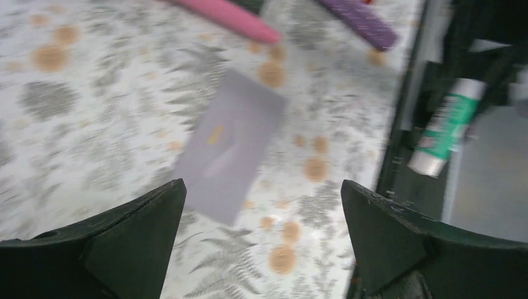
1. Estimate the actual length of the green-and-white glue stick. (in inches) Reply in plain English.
Roughly 3.0 inches at its longest.
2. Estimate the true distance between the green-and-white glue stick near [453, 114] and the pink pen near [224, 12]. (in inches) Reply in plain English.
13.9 inches
